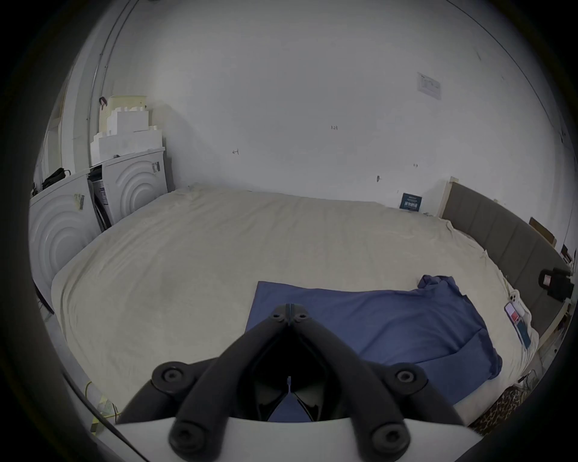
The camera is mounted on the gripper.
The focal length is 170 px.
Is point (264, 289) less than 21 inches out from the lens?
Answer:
Yes.
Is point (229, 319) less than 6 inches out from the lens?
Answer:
No.
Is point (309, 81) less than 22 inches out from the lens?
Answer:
No.
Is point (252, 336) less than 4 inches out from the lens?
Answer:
Yes.
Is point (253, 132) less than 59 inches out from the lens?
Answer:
Yes.
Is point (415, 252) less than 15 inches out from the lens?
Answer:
No.
